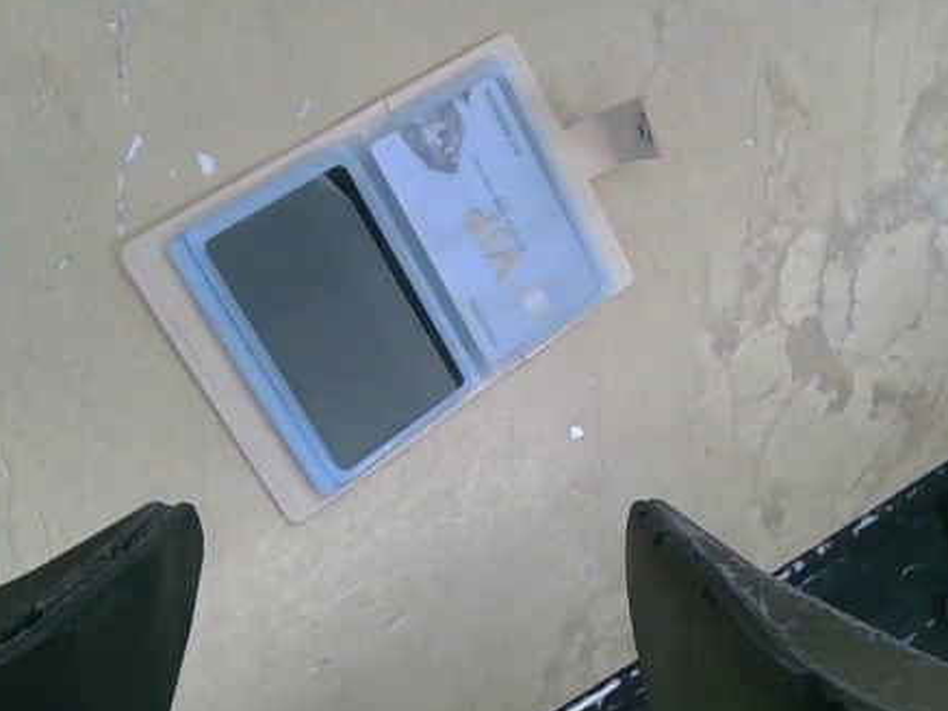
Hey, is the pale credit card near (460,165) within 0.4 metres of your fingertips right now? (yes/no)
yes
How far are the fingers' ends from the dark-looking thin card near (306,267)?
0.163 metres
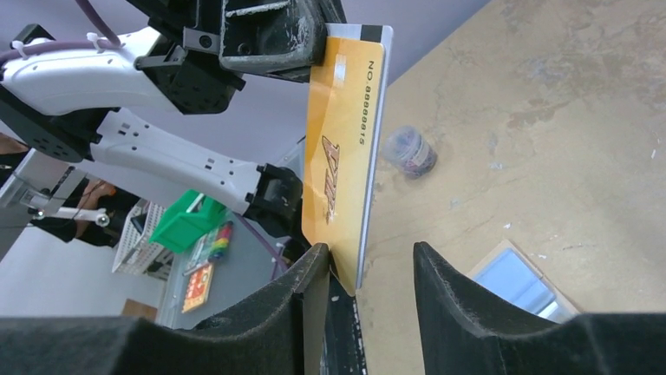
Hey, is the gold card near (348,76) within 0.1 metres of your fingertips right now? (yes/no)
yes
